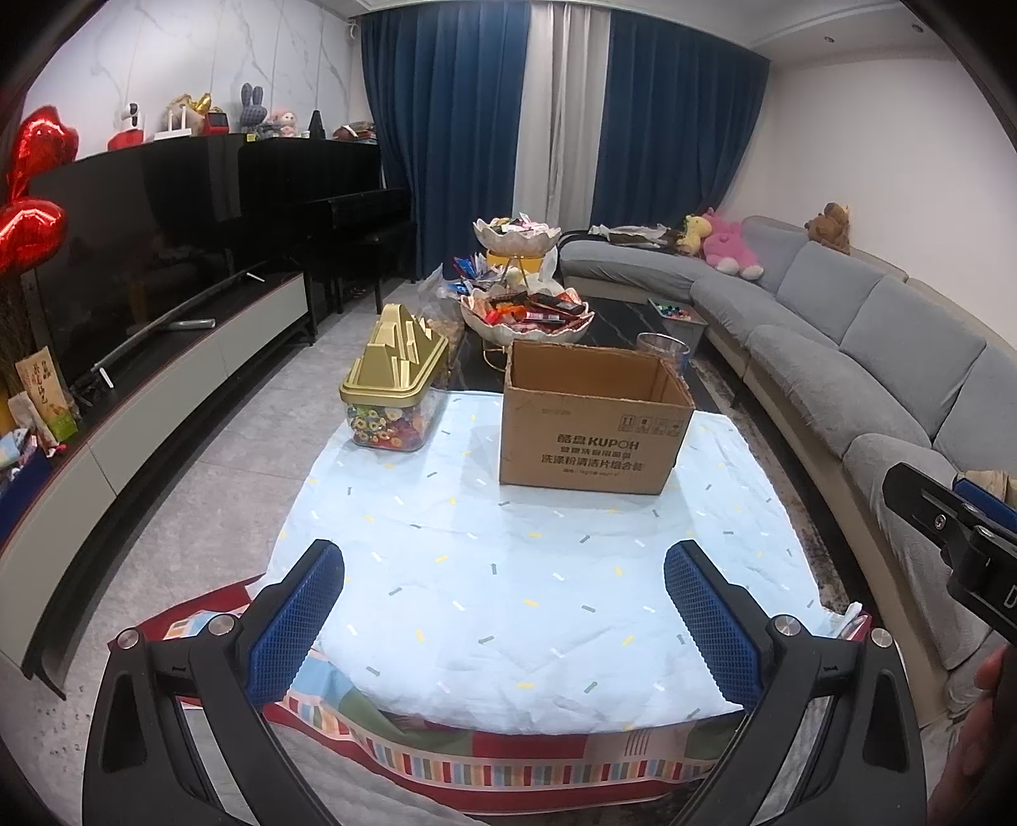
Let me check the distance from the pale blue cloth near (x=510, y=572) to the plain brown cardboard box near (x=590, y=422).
~19.5 cm
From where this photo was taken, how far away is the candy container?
~52.2 cm
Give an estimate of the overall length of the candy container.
~21.3 cm
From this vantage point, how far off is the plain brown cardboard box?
~45.1 cm
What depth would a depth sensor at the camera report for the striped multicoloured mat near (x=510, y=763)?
~32.5 cm
